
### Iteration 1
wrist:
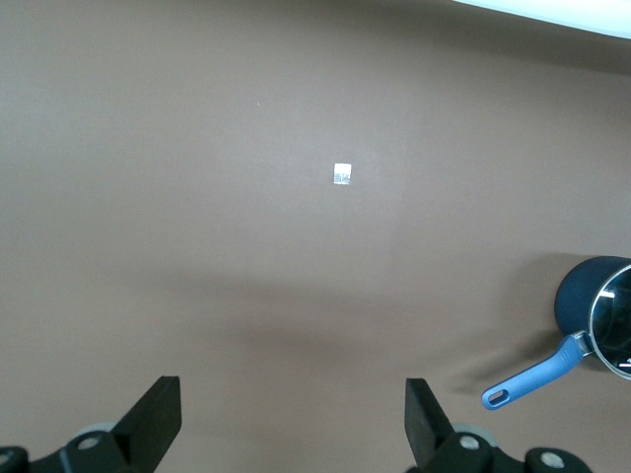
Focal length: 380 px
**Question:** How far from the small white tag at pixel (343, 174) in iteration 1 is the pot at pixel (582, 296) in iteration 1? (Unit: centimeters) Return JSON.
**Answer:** {"answer_cm": 38.1}


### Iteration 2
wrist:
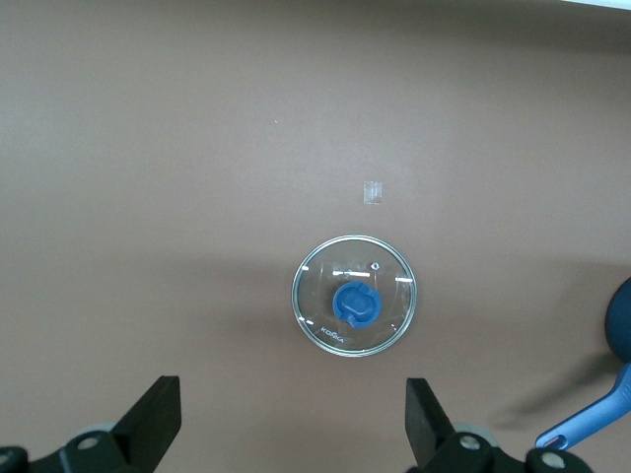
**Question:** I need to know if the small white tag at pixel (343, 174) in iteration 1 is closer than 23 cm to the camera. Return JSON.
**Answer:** {"answer": false}

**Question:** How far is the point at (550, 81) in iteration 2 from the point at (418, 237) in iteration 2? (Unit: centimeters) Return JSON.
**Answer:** {"answer_cm": 27.1}

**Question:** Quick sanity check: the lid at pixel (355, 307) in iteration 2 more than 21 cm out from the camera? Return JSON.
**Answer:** {"answer": true}

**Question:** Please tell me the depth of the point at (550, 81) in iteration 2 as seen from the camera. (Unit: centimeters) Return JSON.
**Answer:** {"answer_cm": 50.4}

